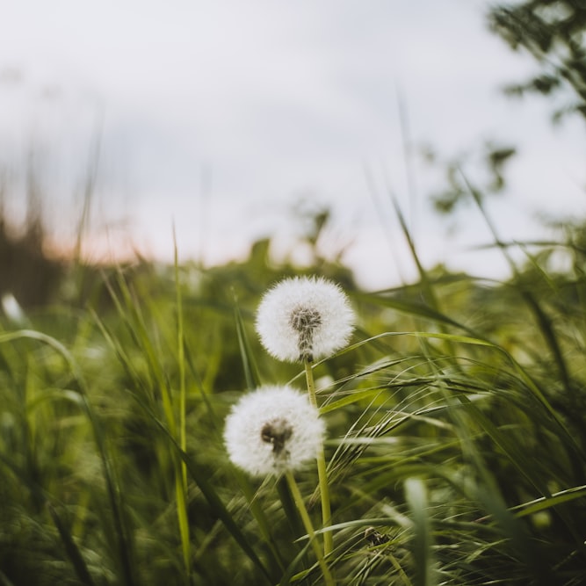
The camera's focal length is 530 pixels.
> Where along the depth axis is the white dandelion puff at (273, 431), counting from the camera in centimetres? Number only.
21.7
> Can you estimate how far the spot at (302, 344) is from the white dandelion puff at (273, 431) in centimetres? Number only.
4.8
> How far away from the viewer does the dandelion stem at (321, 467) sit in centimetres? Number only.
22.3
> distance from camera to the spot at (307, 310) in centimetres? Number only.
25.7
> i need the depth for the spot at (253, 448)
Measure in centimetres. Number only.
22.7
> Check whether the distance from the camera to the spot at (302, 344) is below 12 centimetres. True or false?
false
